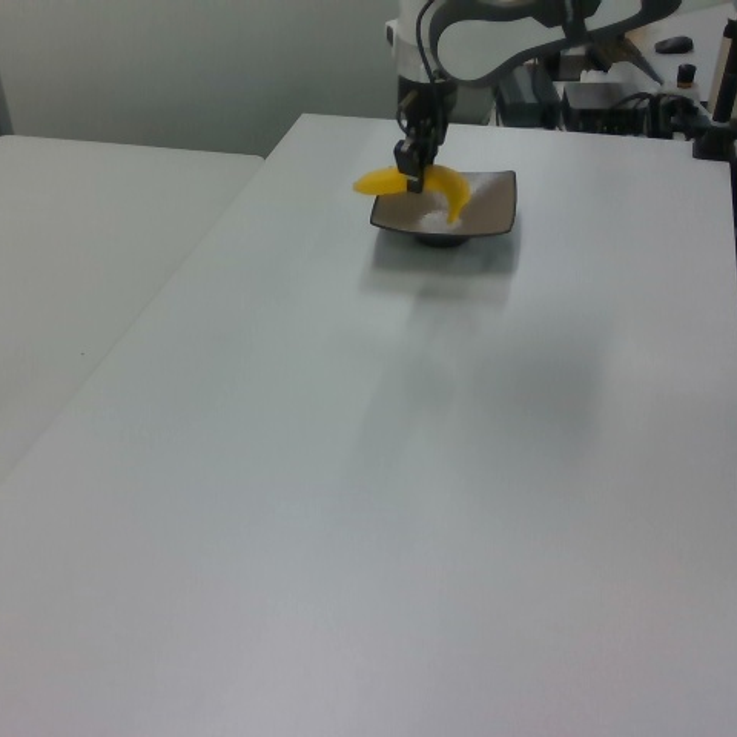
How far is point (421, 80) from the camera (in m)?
1.15
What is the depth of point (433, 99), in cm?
117.5
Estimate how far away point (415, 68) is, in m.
1.14
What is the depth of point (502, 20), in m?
0.97
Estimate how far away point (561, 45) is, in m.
0.96
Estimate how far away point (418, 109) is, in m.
1.19
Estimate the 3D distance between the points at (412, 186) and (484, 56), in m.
0.32
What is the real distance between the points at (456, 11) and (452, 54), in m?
0.04
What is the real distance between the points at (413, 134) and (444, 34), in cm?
22.1
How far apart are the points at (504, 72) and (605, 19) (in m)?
0.12
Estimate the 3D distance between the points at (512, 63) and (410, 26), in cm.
16.9
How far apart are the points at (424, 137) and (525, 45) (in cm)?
26.6
